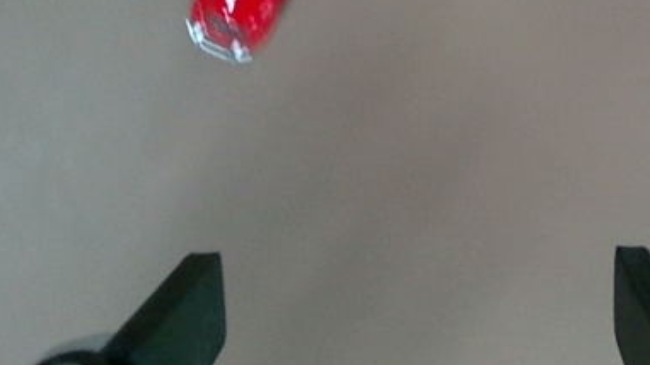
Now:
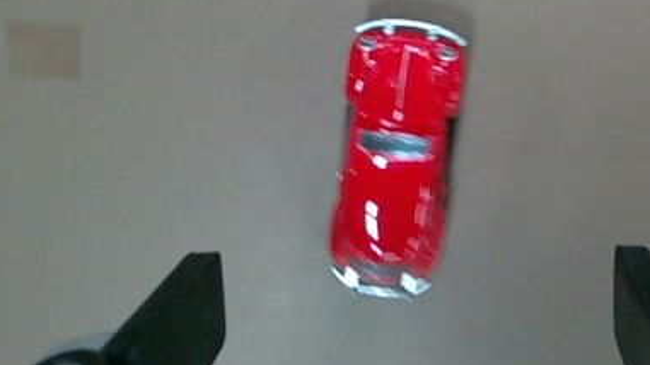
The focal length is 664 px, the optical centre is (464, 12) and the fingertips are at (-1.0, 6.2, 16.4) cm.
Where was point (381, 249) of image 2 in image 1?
[229, 18]
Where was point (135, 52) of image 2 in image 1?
out of view
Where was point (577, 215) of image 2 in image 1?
[365, 47]
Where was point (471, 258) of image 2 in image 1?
[285, 52]
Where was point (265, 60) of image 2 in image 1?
out of view
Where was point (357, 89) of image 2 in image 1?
out of view
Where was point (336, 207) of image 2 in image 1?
out of view
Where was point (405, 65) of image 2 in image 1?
out of view
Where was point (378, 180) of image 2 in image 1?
out of view
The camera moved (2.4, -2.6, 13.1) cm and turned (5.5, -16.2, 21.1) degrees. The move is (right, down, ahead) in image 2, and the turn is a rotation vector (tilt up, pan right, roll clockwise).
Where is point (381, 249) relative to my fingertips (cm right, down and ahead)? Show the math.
In image 1: (229, 18)
Lens distortion: small
Without the rotation = (229, 18) rotated by (-5.5, 16.2, -21.1) degrees = (449, 126)
Disparity in y = 126 - 249 = -123 px
Pixels from centre = 126 - 12 = 114 px
Depth = (focal length * move down - pixels from centre * move ahead) / disparity = (664 * (-2.6) - 114 * 13.1) / (-123) = (-1726.4 - 1493.4) / (-123) = -3219.8 / (-123) = 26.2 cm
Right of the camera = (x - centre x) * depth / focal length = (381 - 464) * 26.2 / 664 = -3.3 cm
Down from the camera = (y - centre y) * depth / focal length = (249 - 12) * 26.2 / 664 = 9.4 cm
Offset = (right, down, depth) - fingertips = (-3.3, 9.4, 26.2) - (-1.0, 6.2, 16.4) = (-2.3, 3.2, 9.8) cm
If I closed now, would that point be between the fingertips? no
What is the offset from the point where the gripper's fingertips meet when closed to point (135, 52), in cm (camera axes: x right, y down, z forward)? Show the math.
In image 1: out of view, so can't triangulate
Estimated depth ≈ 26.7 cm
Right of the camera = (x - centre x) * depth / focal length = (135 - 464) * 26.7 / 664 = -13.2 cm
Down from the camera = (y - centre y) * depth / focal length = (52 - 12) * 26.7 / 664 = 1.6 cm
Offset = (right, down, depth) - fingertips = (-13.2, 1.6, 26.7) - (-1.0, 6.2, 16.4) = (-12.2, -4.6, 10.3) cm
If I closed now, would that point be between the fingertips? no
